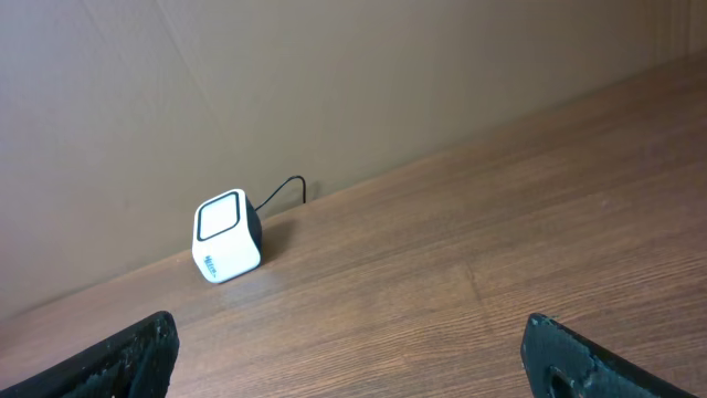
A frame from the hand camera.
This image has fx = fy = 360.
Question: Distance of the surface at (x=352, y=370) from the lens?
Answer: 30.4 cm

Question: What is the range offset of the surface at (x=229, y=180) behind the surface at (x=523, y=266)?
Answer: 32.0 cm

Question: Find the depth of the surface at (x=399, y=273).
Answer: 38.9 cm

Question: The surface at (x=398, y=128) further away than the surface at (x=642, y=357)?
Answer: yep

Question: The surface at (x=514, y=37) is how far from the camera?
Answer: 55.0 cm

